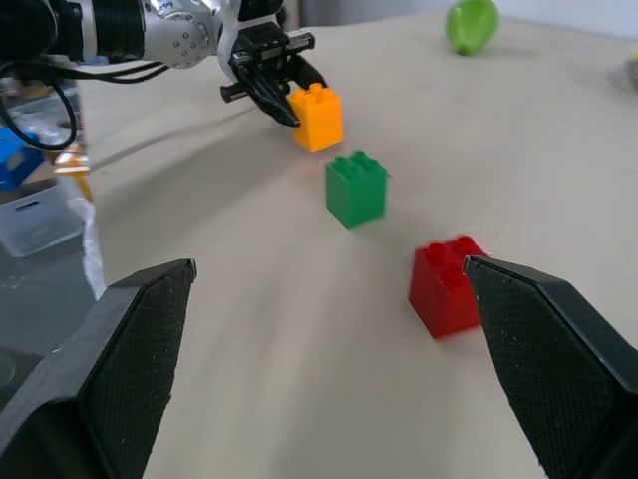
The breadth of the orange cube is about 38mm.
Along its longest axis, the orange cube measures 55mm.
